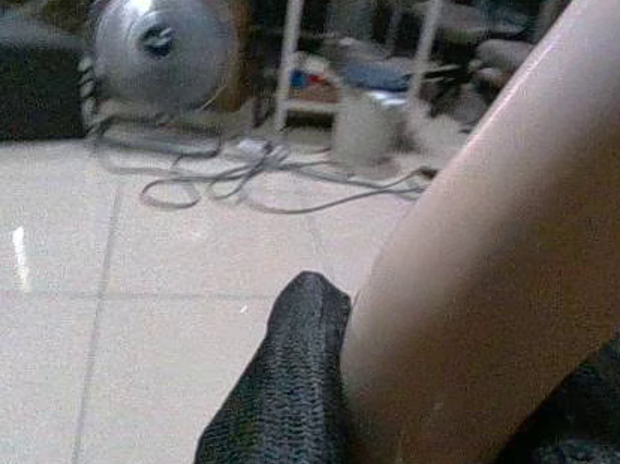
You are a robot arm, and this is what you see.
**How far away does point x=476, y=358 sit from the point where this was shot in centimeters? Leave out the unit.**
6

**How far away does point x=475, y=277 sit from the point where this was shot in centimeters? Leave out the unit.**
6

**How far away does point x=423, y=383 sit from the point where this was shot in centimeters? Leave out the unit.**
6

**How far away does point x=484, y=374 sit from the point where this was shot in centimeters? Leave out the unit.**
6

